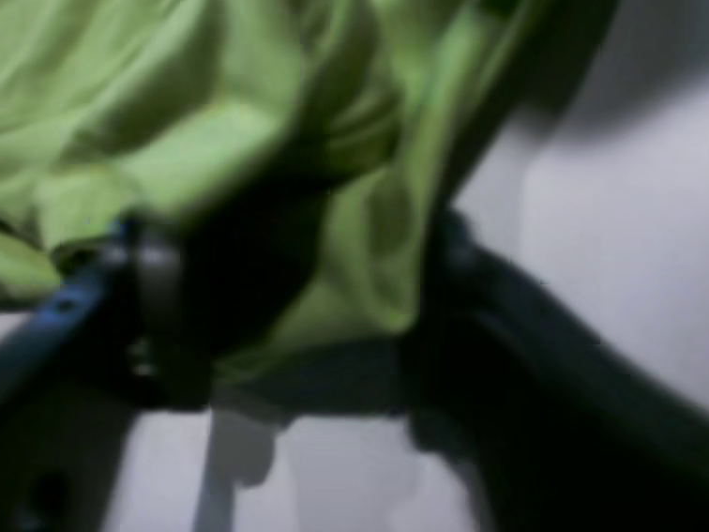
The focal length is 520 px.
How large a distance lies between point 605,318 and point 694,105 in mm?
43

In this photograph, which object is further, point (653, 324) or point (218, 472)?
point (218, 472)

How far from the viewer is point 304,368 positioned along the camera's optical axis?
5.17 inches

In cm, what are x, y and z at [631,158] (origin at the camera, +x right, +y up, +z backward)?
(5.3, 2.1, -10.5)

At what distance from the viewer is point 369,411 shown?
0.403ft

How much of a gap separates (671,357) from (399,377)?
0.05 meters

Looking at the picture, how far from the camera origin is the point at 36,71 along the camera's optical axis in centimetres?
18.2

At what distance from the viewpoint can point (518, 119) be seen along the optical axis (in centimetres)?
11.2

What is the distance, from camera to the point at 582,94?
111mm

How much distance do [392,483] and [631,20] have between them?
110mm

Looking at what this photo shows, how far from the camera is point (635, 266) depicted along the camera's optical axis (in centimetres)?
10.3

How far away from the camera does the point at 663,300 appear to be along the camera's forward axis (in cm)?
10.1

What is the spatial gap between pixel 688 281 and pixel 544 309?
4.2 centimetres

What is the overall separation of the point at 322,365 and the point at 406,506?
0.04 meters

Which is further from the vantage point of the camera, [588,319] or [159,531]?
[159,531]

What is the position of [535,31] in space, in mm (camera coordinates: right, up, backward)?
(36, 48, -108)

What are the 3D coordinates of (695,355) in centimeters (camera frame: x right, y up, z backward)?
(6.0, -1.6, -9.8)

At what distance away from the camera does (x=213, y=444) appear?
14.1 centimetres

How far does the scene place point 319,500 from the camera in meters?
0.12

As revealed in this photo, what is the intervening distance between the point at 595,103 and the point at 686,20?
0.02 metres
